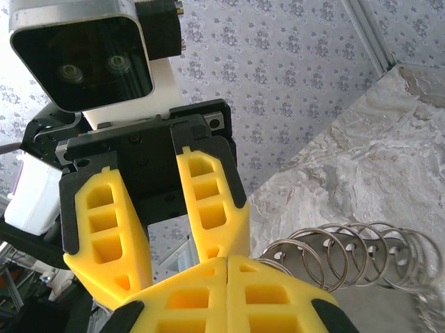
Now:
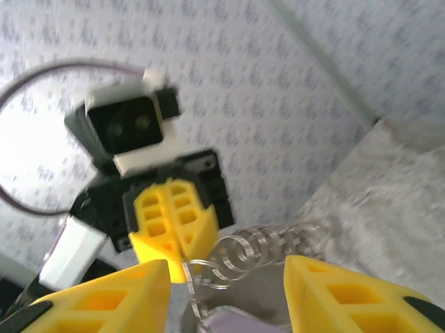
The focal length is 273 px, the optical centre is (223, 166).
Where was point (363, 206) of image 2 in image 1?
[365, 159]
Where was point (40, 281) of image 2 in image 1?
[6, 221]
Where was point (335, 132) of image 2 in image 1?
[345, 73]
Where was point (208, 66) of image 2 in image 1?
out of view
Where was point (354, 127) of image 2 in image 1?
[367, 70]
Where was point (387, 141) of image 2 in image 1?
[403, 89]
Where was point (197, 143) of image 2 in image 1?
[190, 73]
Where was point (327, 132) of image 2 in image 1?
[336, 73]
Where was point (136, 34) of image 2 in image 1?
out of view
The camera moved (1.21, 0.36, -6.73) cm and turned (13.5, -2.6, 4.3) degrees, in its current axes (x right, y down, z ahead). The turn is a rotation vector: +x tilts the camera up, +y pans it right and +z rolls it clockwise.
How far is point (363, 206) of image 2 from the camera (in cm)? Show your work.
In image 1: (365, 159)
Lens distortion: small
Corrected for the turn = (365, 159) rotated by (-13.5, 2.6, -4.3) degrees = (385, 213)
Shift in x = 385 - 363 = 22 px
Pixels from centre = 385 - 223 = 162 px
Depth = (focal length * move right - pixels from centre * move ahead) / shift = (273 * 1.21 - 162 * (-6.73)) / 22 = (330.33 - (-1090.26)) / 22 = 1420.59 / 22 = 64.6 cm
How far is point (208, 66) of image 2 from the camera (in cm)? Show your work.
In image 1: out of view, so can't triangulate
Estimated depth ≈ 75.2 cm
